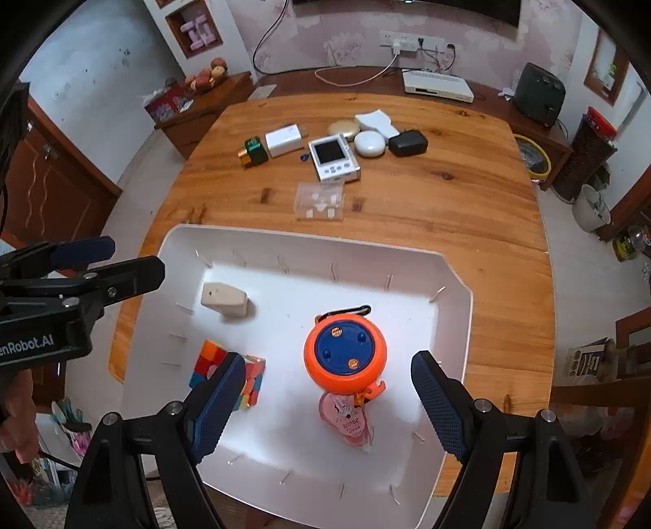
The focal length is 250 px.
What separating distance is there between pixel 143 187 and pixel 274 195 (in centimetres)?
193.1

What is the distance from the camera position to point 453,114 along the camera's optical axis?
361 millimetres

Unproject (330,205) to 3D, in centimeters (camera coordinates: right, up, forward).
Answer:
(0.1, 10.7, 31.8)

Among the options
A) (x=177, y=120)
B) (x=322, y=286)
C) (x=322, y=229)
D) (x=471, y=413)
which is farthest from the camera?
(x=177, y=120)

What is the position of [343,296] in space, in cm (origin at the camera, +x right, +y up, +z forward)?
(1.5, -0.9, 27.6)

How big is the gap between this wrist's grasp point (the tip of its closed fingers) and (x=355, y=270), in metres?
0.14

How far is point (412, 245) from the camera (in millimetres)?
286

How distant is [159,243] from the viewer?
35.1 cm

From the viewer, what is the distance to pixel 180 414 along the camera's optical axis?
6.6 cm

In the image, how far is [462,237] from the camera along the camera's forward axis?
0.920 feet

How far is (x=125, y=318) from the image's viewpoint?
1.036 ft

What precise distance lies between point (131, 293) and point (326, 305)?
20.5cm

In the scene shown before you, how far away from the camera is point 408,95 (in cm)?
81.9

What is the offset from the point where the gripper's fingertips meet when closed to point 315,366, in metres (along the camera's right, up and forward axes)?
(-0.013, -0.032, 0.082)

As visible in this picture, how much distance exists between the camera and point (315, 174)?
342 millimetres

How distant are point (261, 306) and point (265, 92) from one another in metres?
1.28

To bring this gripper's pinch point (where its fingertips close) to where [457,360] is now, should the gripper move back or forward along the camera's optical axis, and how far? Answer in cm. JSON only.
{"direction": "forward", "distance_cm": 4.2}

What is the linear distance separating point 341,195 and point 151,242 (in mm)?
333

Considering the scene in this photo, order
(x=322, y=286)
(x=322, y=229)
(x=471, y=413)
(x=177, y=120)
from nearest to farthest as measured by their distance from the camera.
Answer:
1. (x=471, y=413)
2. (x=322, y=286)
3. (x=322, y=229)
4. (x=177, y=120)

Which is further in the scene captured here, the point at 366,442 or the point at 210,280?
the point at 210,280

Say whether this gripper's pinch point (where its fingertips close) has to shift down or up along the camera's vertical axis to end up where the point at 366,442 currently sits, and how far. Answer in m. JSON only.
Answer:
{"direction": "down", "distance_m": 0.115}

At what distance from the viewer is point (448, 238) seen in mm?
282

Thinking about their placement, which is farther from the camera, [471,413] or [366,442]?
[366,442]

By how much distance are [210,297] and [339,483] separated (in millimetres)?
239

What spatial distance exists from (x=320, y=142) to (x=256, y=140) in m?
0.10

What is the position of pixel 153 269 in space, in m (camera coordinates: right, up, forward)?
(-0.091, 0.009, 0.107)
